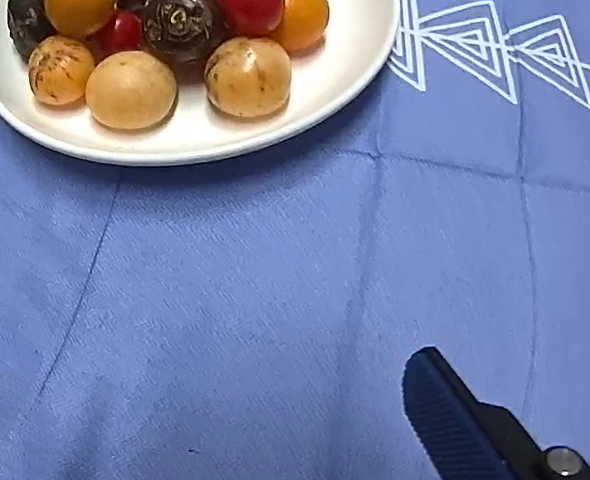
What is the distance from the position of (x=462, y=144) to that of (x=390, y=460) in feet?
0.544

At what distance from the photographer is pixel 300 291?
23.2 centimetres

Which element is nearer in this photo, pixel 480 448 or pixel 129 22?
pixel 480 448

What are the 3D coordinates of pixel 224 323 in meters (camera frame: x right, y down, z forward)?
(-0.031, 0.037, 0.224)

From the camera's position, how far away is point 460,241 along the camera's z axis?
244 millimetres

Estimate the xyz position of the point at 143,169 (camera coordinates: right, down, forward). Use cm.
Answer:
(-7.8, -3.6, 25.3)

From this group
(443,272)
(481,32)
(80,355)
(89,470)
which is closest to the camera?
(89,470)

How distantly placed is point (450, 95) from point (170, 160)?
16.8 centimetres

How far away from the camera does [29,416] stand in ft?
0.654

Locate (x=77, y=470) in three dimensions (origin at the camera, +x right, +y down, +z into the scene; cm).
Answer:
(-9.0, 10.3, 19.2)

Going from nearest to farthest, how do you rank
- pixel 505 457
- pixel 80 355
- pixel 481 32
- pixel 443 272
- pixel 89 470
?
pixel 505 457 → pixel 89 470 → pixel 80 355 → pixel 443 272 → pixel 481 32

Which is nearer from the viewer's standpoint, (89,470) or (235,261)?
(89,470)

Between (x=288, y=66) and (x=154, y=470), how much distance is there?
0.197 metres

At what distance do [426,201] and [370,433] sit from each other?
115 mm

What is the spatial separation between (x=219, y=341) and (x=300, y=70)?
0.154 metres

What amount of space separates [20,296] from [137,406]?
0.266 ft

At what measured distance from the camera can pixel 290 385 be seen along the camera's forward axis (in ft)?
0.703

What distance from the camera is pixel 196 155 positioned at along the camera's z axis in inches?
8.46

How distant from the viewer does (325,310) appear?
228 millimetres

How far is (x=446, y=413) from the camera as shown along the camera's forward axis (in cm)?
10.0

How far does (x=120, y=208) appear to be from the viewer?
0.800 ft

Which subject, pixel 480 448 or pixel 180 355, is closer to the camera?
pixel 480 448

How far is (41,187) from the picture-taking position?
0.247 m
